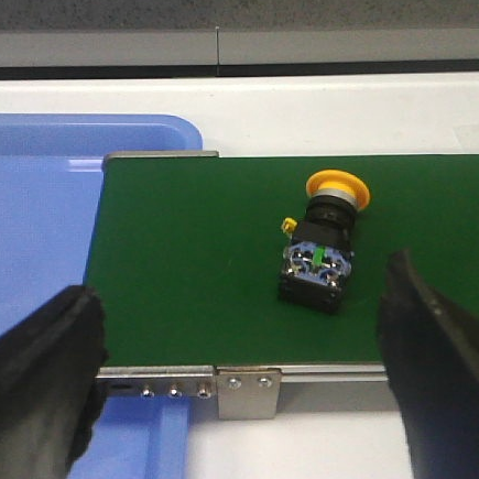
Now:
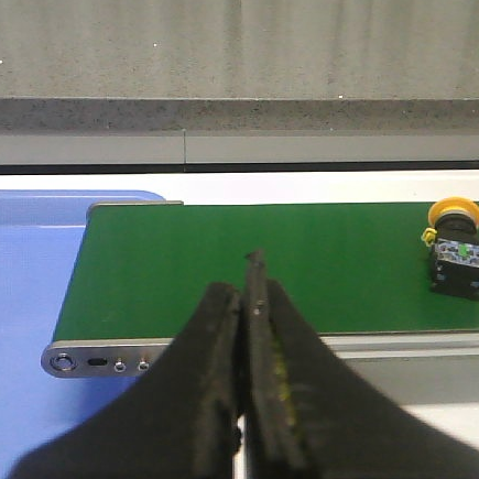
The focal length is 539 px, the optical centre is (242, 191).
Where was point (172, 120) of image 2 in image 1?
[201, 15]
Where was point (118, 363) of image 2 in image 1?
[146, 391]
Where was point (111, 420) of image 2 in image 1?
on the gripper
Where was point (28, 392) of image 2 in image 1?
hidden
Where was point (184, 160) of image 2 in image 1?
[217, 61]
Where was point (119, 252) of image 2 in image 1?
[142, 229]
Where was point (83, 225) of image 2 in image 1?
[101, 155]
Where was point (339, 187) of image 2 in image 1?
[407, 99]
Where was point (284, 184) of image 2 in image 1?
[339, 94]
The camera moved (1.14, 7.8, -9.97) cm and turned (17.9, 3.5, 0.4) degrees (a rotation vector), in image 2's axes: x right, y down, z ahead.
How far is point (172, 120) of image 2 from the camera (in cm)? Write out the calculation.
In image 1: (201, 15)
Lens distortion: small
With the camera's turn undone = (201, 15) rotated by (-17.9, -3.5, -0.4) degrees = (170, 189)
Shift in y = 189 − 120 = 69 px
Pixels from centre = 189 − 191 = -2 px
Depth = (focal length × move down − pixels from centre × move ahead) ÷ shift = (539 × 7.8 − (-2) × (-9.97)) ÷ 69 = (4204.2 − 19.94) ÷ 69 = 4184.26 ÷ 69 = 60.6 cm
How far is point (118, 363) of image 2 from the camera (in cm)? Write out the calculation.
In image 1: (146, 391)
Lens distortion: small
With the camera's turn undone = (146, 391) rotated by (-17.9, -3.5, -0.4) degrees = (91, 622)
Shift in y = 622 − 363 = 259 px
Pixels from centre = 622 − 191 = 431 px
Depth = (focal length × move down − pixels from centre × move ahead) ÷ shift = (539 × 7.8 − 431 × (-9.97)) ÷ 259 = (4204.2 − (-4297.07)) ÷ 259 = 8501.27 ÷ 259 = 32.8 cm
